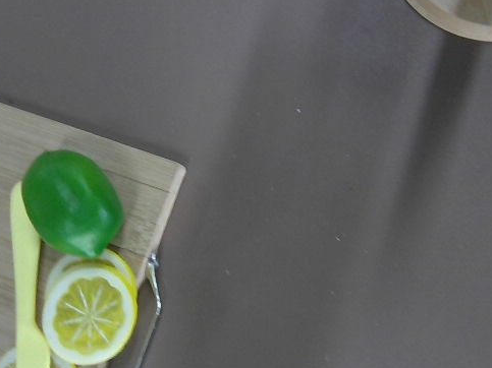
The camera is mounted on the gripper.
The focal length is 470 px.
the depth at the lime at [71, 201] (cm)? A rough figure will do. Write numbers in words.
twenty-seven centimetres

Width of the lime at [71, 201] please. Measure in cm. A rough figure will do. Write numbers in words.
seven centimetres

